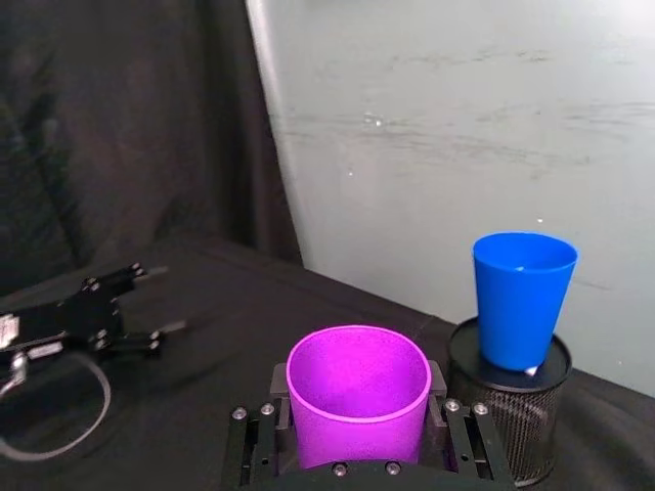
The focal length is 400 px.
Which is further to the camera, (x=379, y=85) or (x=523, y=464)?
(x=379, y=85)

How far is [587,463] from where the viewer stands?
1.001ft

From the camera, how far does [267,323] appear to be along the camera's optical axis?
1.711 feet

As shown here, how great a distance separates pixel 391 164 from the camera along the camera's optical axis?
2.631 feet

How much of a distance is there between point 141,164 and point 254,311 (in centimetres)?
43.1

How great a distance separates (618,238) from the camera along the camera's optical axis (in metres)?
0.56

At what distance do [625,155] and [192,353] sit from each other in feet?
1.99

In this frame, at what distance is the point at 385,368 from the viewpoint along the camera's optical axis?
6.49 inches

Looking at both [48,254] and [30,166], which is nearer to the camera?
[30,166]

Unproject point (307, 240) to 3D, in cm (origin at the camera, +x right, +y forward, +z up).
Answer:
(-5.2, 110.4, 1.5)

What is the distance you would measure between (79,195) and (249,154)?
1.203 ft

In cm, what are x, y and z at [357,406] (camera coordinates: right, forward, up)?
(1.3, 17.3, -6.9)

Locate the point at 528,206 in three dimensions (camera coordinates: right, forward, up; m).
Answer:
(0.321, 0.637, 0.064)

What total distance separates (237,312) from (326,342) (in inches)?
16.24

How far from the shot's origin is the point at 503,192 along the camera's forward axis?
659 mm

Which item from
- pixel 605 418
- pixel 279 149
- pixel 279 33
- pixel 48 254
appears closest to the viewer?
pixel 605 418

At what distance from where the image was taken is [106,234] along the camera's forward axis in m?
0.78

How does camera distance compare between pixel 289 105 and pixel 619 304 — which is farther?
pixel 289 105

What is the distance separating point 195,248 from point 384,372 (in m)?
0.67

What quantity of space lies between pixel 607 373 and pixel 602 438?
1.322 feet

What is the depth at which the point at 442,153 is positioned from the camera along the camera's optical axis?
2.337 ft

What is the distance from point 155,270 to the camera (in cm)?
70.0

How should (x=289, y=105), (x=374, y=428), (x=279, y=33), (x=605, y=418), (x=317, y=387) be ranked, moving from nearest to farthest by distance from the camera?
1. (x=374, y=428)
2. (x=317, y=387)
3. (x=605, y=418)
4. (x=279, y=33)
5. (x=289, y=105)
